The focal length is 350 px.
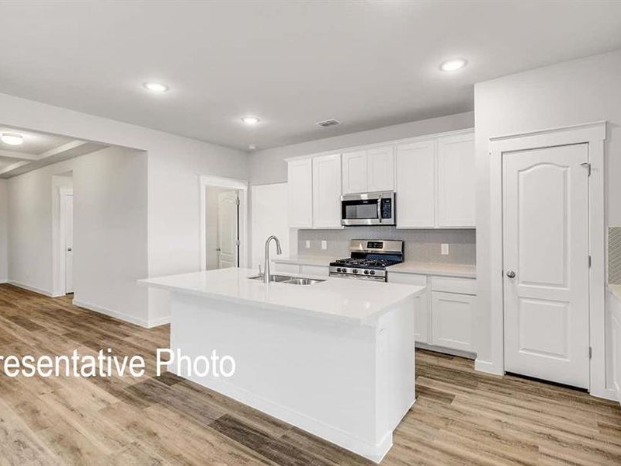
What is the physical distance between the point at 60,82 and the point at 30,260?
6067 mm

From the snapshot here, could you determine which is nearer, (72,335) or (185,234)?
(72,335)

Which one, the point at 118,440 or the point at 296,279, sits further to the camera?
the point at 296,279

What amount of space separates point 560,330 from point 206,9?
349 cm

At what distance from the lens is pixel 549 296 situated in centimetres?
291

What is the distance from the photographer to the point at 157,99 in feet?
11.9

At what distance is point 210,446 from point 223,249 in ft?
15.3

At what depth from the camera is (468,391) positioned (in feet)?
9.32

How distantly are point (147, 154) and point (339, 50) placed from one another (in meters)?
3.17

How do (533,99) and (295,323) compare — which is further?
(533,99)

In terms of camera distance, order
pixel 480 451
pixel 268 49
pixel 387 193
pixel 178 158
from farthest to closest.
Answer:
pixel 178 158 → pixel 387 193 → pixel 268 49 → pixel 480 451

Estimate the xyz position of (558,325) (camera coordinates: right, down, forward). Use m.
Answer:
(2.02, 0.75, 2.88)

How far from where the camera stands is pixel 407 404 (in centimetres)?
253

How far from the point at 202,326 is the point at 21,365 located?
79.6 inches

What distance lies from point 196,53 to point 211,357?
2.39m

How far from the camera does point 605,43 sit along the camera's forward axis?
2.55 metres

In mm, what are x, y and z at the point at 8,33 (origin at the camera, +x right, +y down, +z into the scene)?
(-2037, -1346, 2395)

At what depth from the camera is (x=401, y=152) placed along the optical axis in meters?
4.10

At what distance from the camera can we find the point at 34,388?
9.69 feet

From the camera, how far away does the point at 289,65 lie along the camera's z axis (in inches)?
114

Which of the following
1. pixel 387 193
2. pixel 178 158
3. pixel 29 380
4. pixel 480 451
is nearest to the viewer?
pixel 480 451

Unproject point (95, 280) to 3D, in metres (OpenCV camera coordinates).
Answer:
(-3.42, 0.76, 5.63)

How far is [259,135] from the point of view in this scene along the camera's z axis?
5053 millimetres
